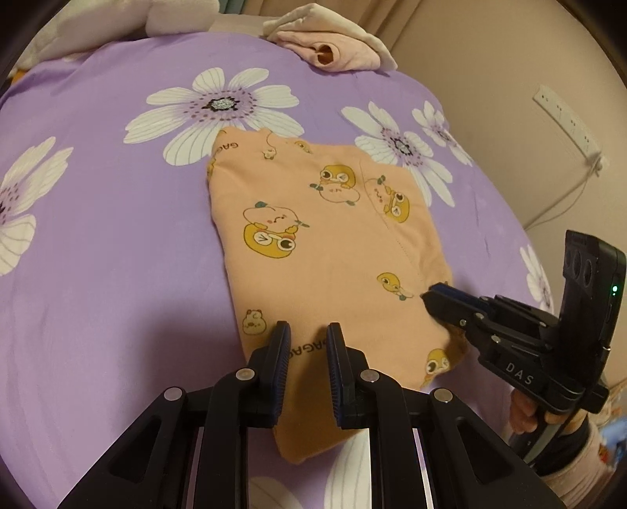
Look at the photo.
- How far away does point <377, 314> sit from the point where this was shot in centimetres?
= 14.0
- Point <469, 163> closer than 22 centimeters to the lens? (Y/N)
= N.
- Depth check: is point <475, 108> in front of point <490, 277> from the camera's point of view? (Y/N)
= N.
